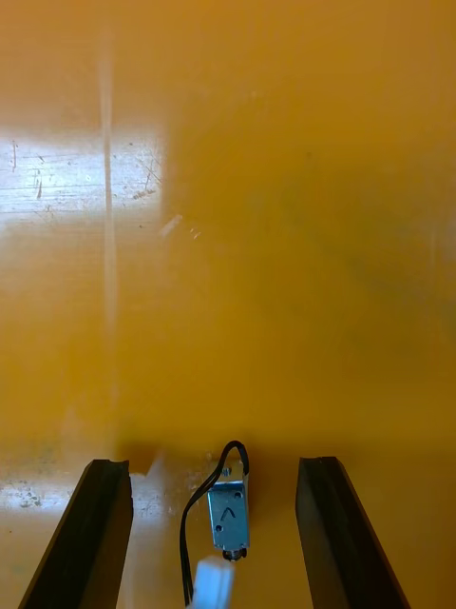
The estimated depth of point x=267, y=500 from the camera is 112 millimetres.
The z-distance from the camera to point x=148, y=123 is 95 millimetres.
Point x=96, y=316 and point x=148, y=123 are 53 millimetres apart.
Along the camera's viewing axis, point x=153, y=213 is 98 millimetres out.
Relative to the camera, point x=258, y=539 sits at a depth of 114 millimetres.
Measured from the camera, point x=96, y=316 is 103 millimetres away.
